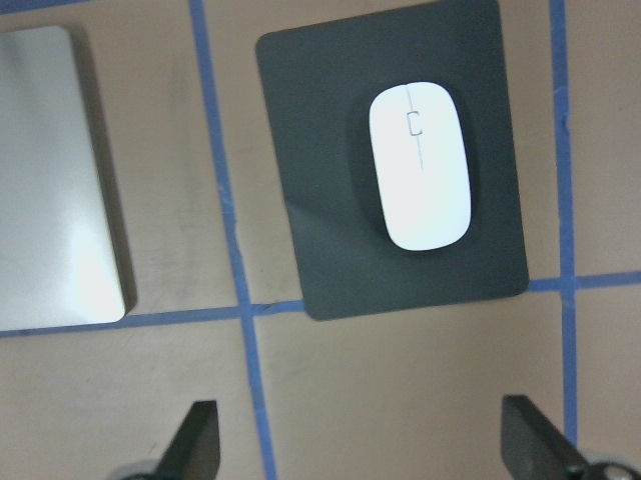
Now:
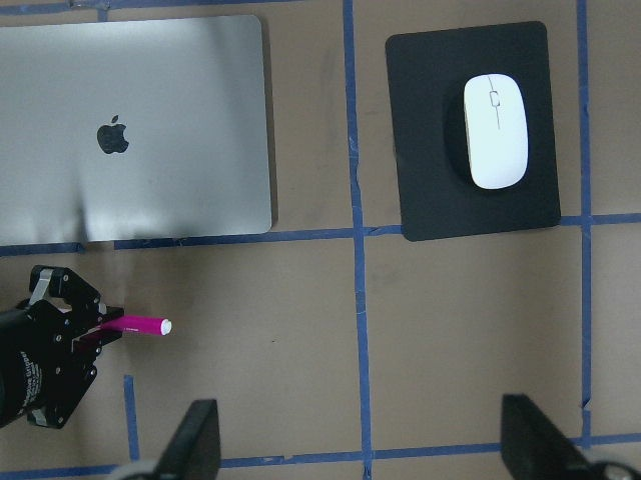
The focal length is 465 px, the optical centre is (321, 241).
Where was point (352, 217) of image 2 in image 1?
[235, 292]
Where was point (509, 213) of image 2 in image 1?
[451, 279]
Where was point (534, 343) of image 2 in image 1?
[495, 446]
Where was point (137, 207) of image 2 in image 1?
out of view
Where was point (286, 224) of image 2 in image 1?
[150, 305]
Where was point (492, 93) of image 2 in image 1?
[410, 115]
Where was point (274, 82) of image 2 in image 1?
[109, 118]
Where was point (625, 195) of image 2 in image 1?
[627, 245]
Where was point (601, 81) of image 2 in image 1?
[588, 78]
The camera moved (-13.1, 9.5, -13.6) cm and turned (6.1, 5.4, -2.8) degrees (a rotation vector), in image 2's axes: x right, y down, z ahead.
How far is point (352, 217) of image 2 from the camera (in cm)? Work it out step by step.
Same point in image 1: (235, 292)
Lens distortion: small
With the camera's turn undone = (235, 292) rotated by (-6.1, -5.4, 2.8) degrees = (183, 339)
Shift in x = 183 − 352 = -169 px
Pixels from centre = 183 − 321 = -138 px
Depth = (focal length × move right − pixels from centre × move ahead) / shift = (465 × (-13.1) − (-138) × (-13.6)) / (-169) = (-6091.5 − 1876.8) / (-169) = -7968.3 / (-169) = 47.1 cm
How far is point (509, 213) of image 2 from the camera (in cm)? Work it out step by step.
Same point in image 1: (451, 279)
Lens distortion: small
With the camera's turn undone = (451, 279) rotated by (-6.1, -5.4, 2.8) degrees = (403, 333)
Shift in y = 333 − 213 = 120 px
Pixels from centre = 333 − 241 = 92 px
Depth = (focal length × move down − pixels from centre × move ahead) / shift = (465 × 9.5 − 92 × (-13.6)) / 120 = (4417.5 − (-1251.2)) / 120 = 5668.7 / 120 = 47.2 cm
